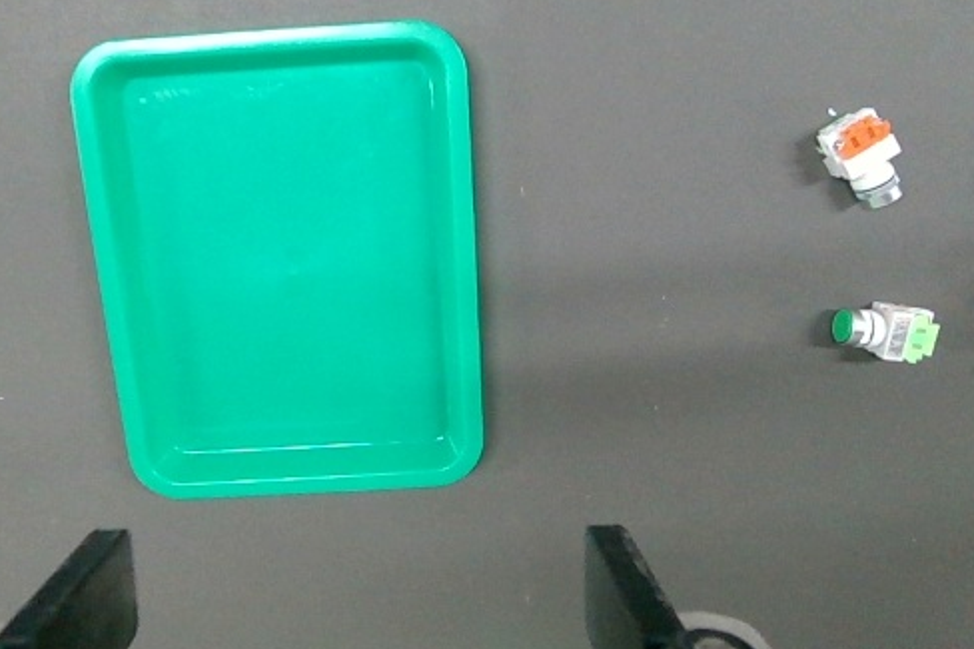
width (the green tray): 26.1 centimeters
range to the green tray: 55.0 centimeters
